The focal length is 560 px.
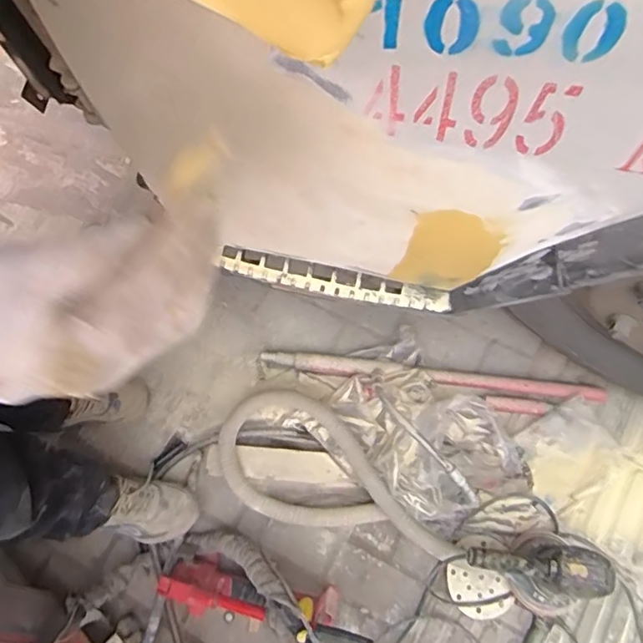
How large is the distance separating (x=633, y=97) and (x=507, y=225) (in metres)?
0.19

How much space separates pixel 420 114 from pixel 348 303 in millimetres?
859

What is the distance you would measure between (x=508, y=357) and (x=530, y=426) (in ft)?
0.48

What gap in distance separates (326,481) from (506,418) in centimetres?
38.9

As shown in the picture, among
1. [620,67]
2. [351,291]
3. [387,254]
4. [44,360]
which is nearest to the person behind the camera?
[44,360]

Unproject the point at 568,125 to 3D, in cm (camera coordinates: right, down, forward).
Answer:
(16.9, -13.4, 38.6)

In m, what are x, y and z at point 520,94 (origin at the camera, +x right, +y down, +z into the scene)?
(0.130, -0.149, 0.369)

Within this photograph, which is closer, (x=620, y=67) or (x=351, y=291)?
(x=620, y=67)

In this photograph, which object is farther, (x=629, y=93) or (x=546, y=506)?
(x=546, y=506)

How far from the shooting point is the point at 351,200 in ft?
1.80

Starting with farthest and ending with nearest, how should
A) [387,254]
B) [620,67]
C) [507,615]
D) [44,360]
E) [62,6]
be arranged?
[507,615] > [387,254] > [62,6] > [620,67] > [44,360]

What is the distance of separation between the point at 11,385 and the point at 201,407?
937mm

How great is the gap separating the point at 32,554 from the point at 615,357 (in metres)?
1.19

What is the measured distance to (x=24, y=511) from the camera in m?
0.70

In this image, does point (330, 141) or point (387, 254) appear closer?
point (330, 141)

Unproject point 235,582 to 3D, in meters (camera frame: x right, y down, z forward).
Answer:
(-0.153, 0.465, 1.004)

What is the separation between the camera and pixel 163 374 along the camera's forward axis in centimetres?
122.6

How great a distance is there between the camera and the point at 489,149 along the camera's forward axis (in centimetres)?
43.1

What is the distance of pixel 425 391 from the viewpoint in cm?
112.5

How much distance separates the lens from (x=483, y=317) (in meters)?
1.19

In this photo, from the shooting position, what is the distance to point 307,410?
111.7 cm

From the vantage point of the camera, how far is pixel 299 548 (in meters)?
1.10

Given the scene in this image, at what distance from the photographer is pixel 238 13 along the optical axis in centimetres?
20.6
